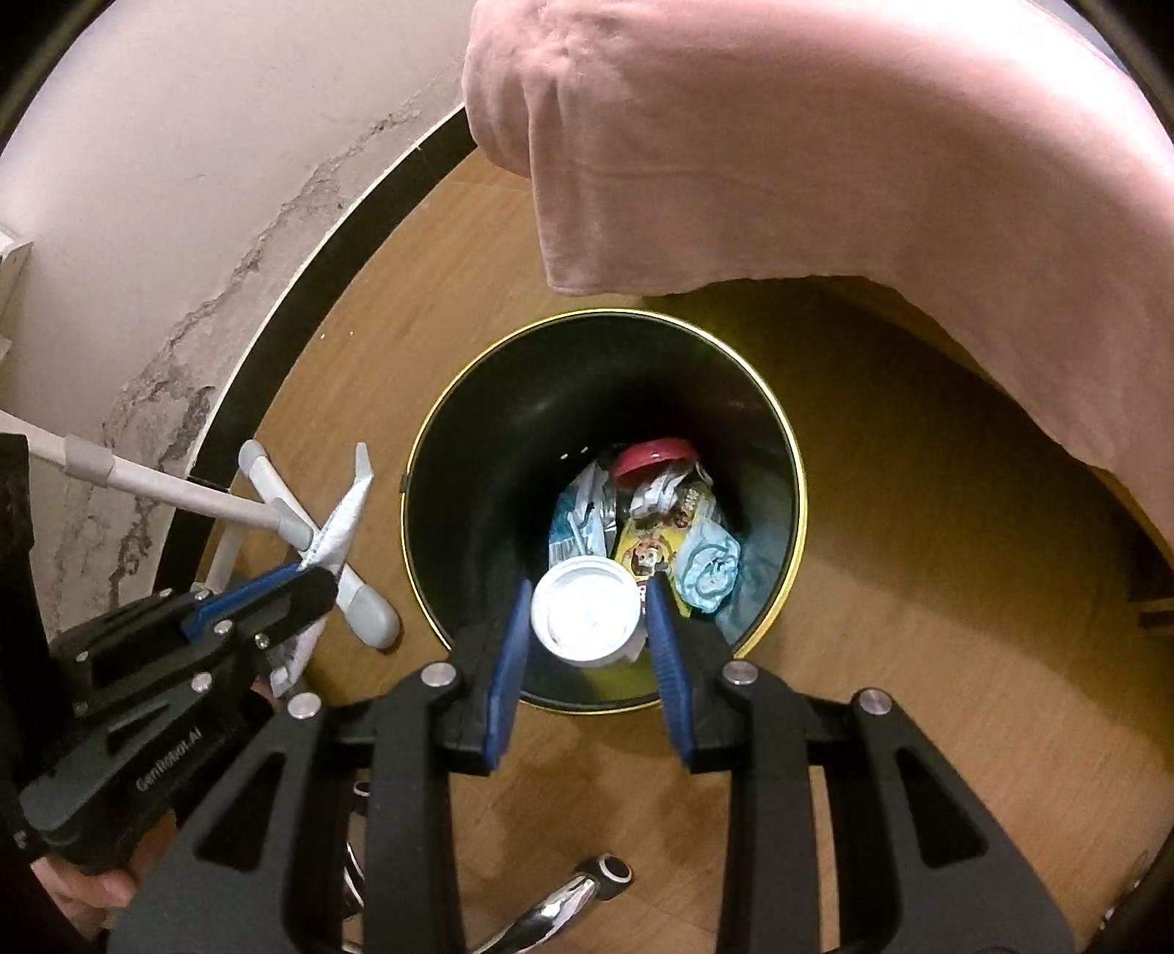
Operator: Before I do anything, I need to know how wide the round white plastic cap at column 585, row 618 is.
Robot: About 29 millimeters across.
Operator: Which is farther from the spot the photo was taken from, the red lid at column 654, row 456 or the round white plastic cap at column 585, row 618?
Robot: The red lid is the farther one.
